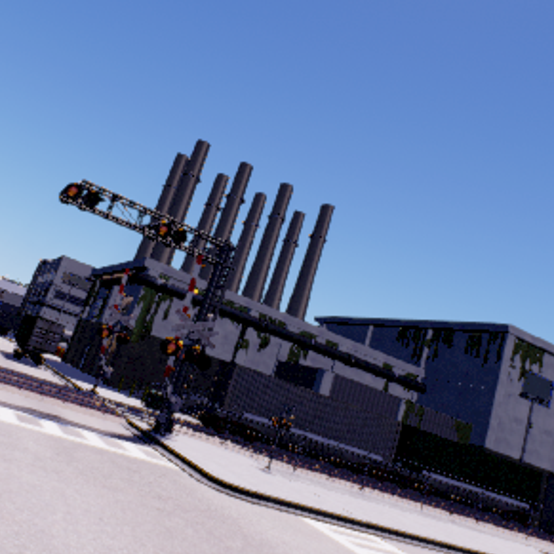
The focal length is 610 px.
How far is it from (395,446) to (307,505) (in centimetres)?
2216

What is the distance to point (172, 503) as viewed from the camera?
14.0 metres

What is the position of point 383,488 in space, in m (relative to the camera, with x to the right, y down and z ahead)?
(6.09, 12.22, 36.87)

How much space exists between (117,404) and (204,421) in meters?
6.35

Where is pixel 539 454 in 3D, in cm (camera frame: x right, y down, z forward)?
(2351, 1582, 5761)

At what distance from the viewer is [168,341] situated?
25.2 meters

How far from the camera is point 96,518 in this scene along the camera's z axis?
34.7 feet

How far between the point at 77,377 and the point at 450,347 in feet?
118

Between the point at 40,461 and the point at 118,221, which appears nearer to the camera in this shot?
the point at 40,461

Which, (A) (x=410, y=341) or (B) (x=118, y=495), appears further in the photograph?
(A) (x=410, y=341)

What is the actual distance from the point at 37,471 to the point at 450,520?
26927mm

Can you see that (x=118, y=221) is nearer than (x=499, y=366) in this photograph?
Yes

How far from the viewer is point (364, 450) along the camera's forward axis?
38908 mm

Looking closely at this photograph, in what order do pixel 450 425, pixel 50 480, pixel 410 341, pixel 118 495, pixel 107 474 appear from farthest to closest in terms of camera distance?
1. pixel 410 341
2. pixel 450 425
3. pixel 107 474
4. pixel 118 495
5. pixel 50 480

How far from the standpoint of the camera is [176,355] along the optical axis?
2539cm

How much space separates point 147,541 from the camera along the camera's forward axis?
10302 mm

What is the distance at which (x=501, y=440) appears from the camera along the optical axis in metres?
55.5

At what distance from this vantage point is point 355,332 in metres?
76.2

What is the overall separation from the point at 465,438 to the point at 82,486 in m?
48.6

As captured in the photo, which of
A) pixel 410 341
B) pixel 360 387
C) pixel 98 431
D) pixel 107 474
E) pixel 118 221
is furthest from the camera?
pixel 410 341

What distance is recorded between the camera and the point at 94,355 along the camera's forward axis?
189 feet

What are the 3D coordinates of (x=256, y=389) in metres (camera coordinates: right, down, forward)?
(-1.31, 6.39, 35.59)

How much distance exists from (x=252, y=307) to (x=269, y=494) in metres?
35.9
